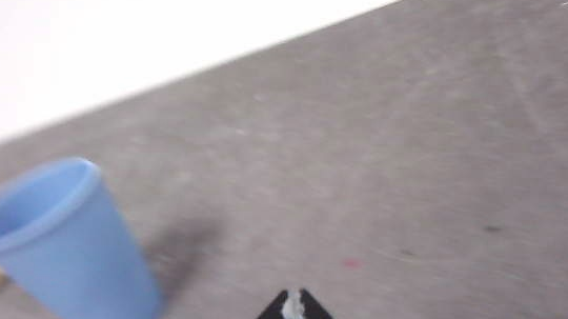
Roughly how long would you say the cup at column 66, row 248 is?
12.6 cm
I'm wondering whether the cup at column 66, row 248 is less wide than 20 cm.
yes
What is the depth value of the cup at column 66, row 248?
26.5 cm
